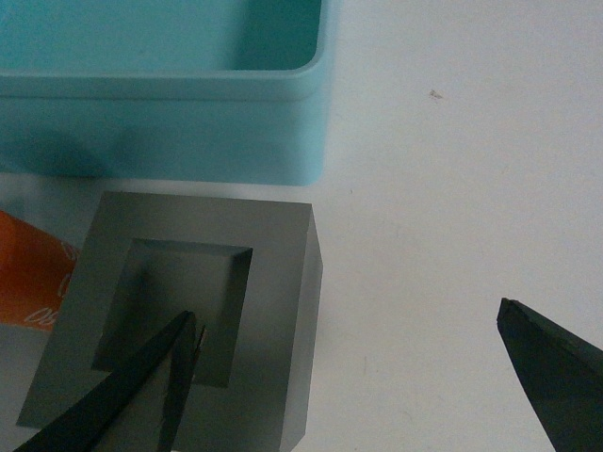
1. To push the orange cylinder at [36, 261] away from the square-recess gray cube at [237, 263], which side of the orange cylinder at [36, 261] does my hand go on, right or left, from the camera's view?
Right.
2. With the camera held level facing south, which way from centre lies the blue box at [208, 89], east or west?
East.
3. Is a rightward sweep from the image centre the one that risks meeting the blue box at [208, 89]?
No.
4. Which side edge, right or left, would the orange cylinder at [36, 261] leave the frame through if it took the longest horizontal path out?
Right.
